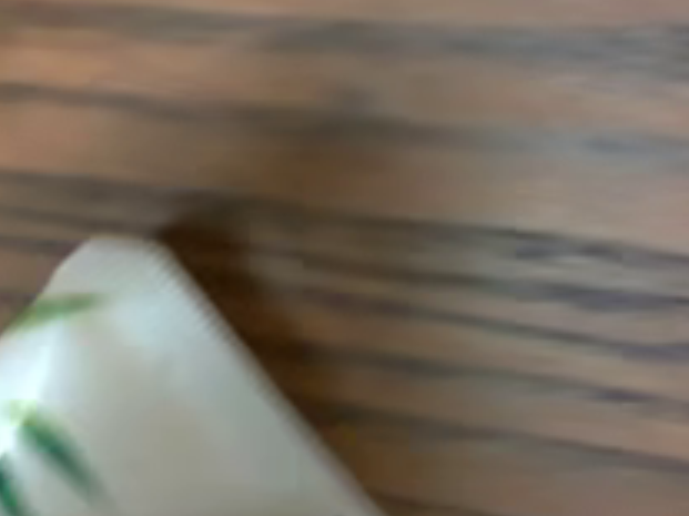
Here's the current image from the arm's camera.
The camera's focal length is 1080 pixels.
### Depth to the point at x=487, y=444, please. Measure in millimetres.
127 mm

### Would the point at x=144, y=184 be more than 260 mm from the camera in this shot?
no

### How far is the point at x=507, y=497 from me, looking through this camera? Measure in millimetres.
127 mm

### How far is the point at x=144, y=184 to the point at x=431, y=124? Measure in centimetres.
3.3 cm

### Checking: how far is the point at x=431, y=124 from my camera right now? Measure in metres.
0.128 m

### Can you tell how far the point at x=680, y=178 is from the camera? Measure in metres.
0.128 m

